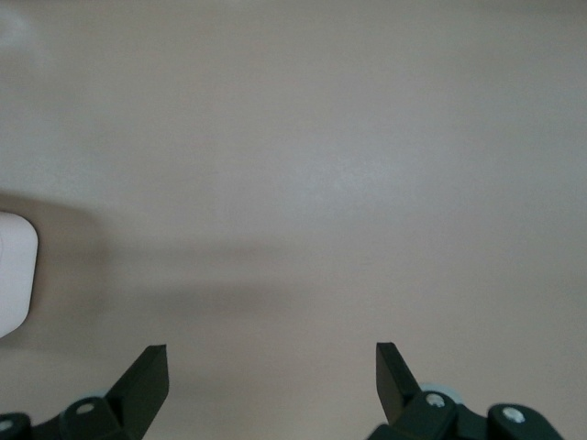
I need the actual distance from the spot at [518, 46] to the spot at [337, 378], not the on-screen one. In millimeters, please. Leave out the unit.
617

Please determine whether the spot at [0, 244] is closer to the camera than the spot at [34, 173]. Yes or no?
Yes.

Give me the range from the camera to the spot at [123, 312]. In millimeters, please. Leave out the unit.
582

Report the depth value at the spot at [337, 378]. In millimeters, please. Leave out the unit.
590

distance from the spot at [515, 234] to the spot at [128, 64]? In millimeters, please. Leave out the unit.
687

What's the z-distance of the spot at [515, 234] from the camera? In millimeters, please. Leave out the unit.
581

